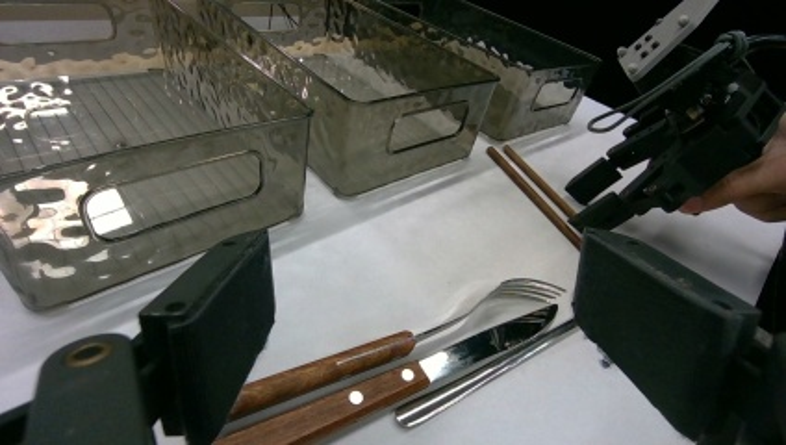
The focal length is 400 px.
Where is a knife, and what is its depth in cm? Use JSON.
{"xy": [306, 423], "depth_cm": 16.4}
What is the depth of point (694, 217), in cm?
37.0
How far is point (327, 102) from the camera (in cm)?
26.3
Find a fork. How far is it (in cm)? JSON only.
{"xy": [290, 384], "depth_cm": 17.2}
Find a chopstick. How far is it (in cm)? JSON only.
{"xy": [492, 152], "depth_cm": 38.7}
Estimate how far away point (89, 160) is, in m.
0.160
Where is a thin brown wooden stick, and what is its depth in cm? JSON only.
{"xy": [516, 178], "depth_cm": 35.9}
